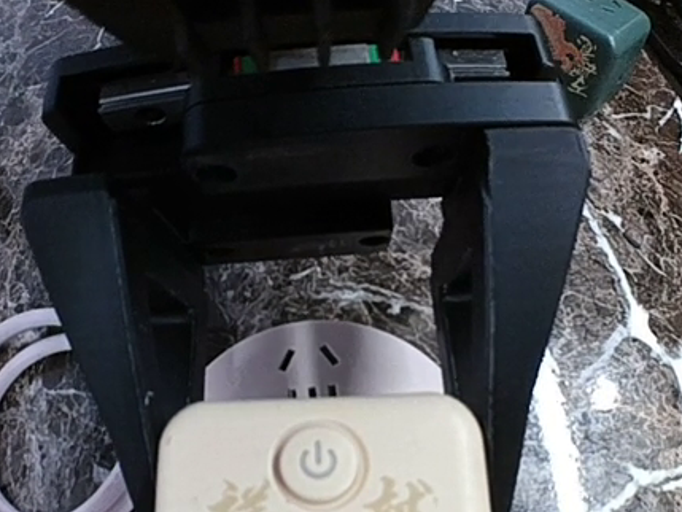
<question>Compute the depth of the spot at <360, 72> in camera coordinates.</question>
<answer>Estimated at 88 mm.</answer>
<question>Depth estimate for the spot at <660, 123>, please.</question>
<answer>I'd estimate 289 mm.</answer>
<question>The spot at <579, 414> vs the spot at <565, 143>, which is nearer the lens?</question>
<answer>The closer one is the spot at <565, 143>.</answer>
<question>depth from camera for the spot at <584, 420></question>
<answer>Maybe 191 mm.</answer>
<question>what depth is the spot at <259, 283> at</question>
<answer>That's 218 mm.</answer>
